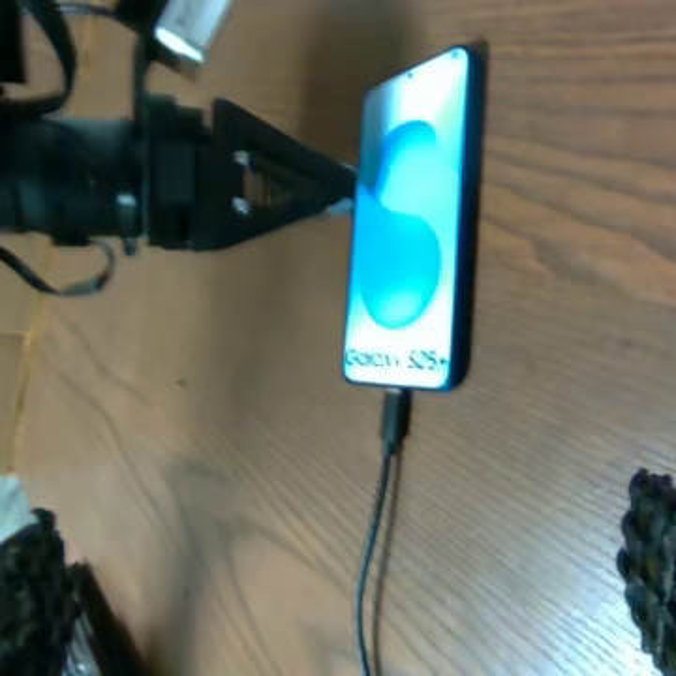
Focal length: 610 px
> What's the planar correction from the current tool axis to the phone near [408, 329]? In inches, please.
In the gripper frame, pointing the fingers straight at the phone near [408, 329] calls for a shift of 1.5 in to the right and 1.7 in down.
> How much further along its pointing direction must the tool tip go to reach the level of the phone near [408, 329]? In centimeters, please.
The forward distance from the fingertips along the approach axis to the phone near [408, 329] is 18.6 cm.
